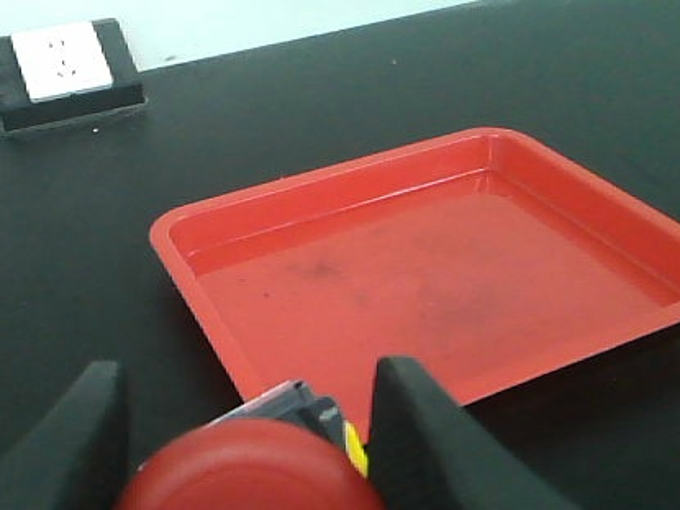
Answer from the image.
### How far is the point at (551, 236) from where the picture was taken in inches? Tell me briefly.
Somewhere near 24.6 in.

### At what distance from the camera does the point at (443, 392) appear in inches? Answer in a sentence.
The point at (443, 392) sits about 4.0 in away.

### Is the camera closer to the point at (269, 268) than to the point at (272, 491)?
no

